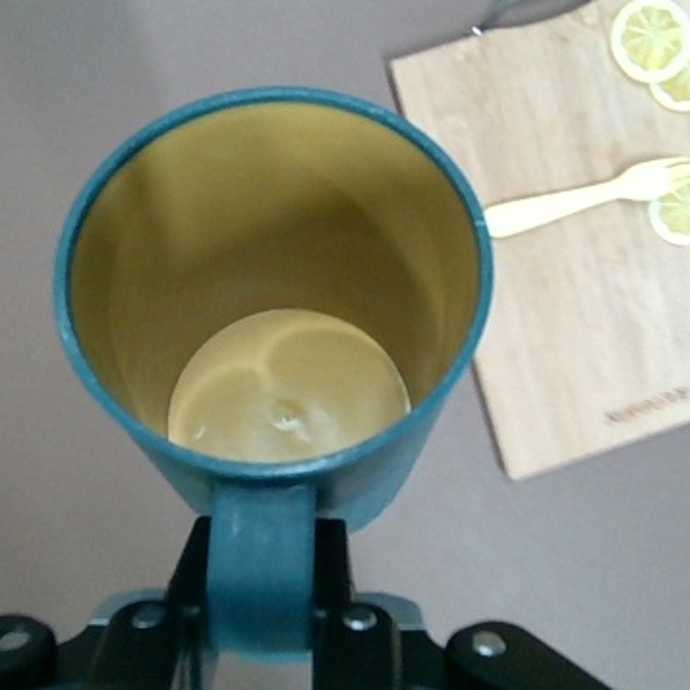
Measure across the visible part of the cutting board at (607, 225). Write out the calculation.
Real size ~ 32.6 cm
Opposite edges: (547, 19), (666, 429)
Apparent size = sqrt((666 - 547)**2 + (429 - 19)**2) = 427 px
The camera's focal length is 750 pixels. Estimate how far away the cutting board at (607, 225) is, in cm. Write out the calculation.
Depth = focal length * real size / apparent size = 750 * 32.6 / 427 = 57.3 cm
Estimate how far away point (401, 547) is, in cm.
59.7
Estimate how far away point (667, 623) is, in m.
0.629
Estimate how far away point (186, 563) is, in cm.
13.9
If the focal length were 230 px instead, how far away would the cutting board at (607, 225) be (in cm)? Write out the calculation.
Depth = focal length * real size / apparent size = 230 * 32.6 / 427 = 17.6 cm
